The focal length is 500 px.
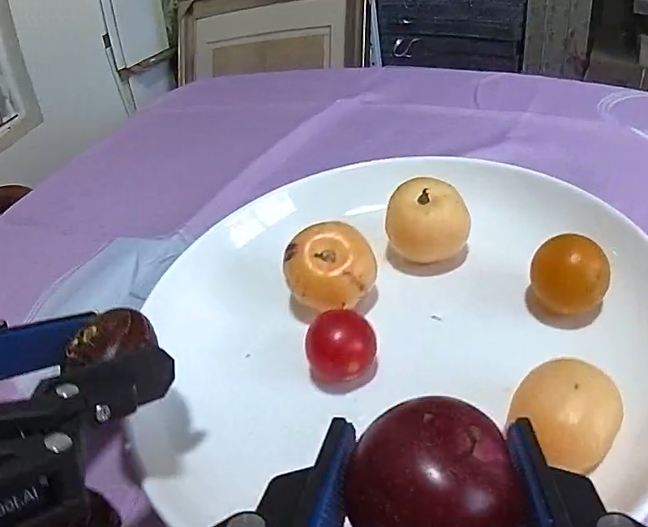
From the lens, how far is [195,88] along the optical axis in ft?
2.318

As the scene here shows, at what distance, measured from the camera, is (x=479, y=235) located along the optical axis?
0.902 ft

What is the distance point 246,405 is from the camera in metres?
0.220

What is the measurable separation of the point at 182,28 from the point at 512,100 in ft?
4.317

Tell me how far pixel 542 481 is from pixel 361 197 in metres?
0.239

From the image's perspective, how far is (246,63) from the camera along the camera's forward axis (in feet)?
4.538

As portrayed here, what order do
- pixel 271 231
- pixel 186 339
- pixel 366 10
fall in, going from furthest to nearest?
pixel 366 10 → pixel 271 231 → pixel 186 339

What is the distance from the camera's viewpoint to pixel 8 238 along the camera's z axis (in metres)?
0.463

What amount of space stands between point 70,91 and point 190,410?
1390mm

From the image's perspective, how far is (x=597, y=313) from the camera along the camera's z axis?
213mm

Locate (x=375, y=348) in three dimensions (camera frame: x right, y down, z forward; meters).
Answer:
(0.021, 0.036, 0.206)

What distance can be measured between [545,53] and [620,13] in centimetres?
23.6

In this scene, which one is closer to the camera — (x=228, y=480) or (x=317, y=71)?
(x=228, y=480)

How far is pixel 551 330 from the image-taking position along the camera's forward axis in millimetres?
215

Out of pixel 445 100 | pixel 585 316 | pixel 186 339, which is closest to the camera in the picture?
pixel 585 316

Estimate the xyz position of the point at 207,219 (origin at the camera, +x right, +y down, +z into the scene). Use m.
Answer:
(-0.089, -0.034, 0.371)

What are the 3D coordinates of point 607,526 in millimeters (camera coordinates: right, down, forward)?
(45, 43, 63)

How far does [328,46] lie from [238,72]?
1.036 ft

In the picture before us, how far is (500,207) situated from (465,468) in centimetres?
21.5

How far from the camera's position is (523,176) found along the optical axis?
0.273 meters

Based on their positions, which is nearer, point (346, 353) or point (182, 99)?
point (346, 353)

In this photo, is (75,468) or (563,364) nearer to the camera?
(75,468)

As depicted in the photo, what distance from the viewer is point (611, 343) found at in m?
0.197
